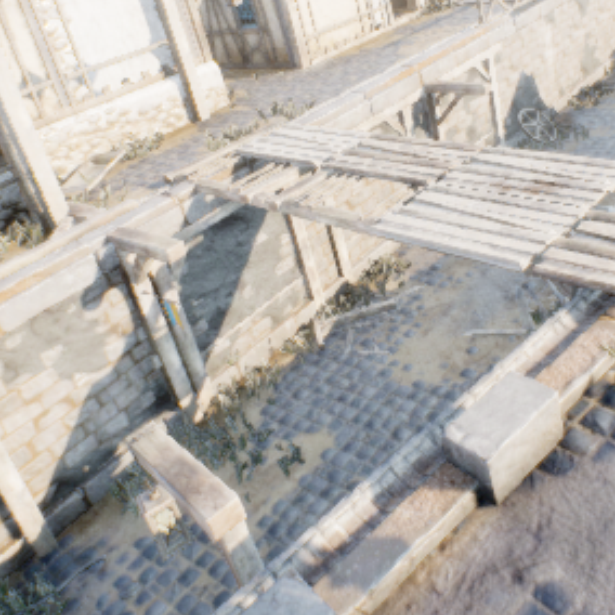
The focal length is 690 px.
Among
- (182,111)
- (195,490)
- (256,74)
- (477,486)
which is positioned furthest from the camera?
(256,74)

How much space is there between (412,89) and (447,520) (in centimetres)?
1107

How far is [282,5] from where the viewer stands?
15725 millimetres

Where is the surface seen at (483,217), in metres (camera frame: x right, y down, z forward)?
(1.91, -0.98, 7.22)

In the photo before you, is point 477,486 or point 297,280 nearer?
point 477,486

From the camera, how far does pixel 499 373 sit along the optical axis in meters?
5.45

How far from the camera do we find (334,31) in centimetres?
1686

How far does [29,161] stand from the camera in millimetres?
9998

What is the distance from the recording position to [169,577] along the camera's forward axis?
9.25m

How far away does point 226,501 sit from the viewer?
16.9ft

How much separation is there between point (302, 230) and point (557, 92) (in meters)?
10.9

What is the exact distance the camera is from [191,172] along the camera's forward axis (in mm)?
11008

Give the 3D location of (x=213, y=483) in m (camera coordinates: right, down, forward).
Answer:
(-0.63, 1.21, 5.37)

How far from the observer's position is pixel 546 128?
17.8 meters

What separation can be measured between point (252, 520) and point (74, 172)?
7.18 meters

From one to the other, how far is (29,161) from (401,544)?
7.97 metres

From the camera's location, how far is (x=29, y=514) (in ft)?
32.2

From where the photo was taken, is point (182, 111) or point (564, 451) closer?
point (564, 451)

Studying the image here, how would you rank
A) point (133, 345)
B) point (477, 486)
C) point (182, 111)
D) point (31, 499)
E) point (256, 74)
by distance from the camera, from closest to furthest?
point (477, 486)
point (31, 499)
point (133, 345)
point (182, 111)
point (256, 74)

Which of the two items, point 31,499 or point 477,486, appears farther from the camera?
point 31,499

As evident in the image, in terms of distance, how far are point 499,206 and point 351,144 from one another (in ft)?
11.6

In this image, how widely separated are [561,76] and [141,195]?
530 inches

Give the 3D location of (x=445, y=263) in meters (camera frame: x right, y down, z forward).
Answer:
(2.77, -0.94, 13.58)
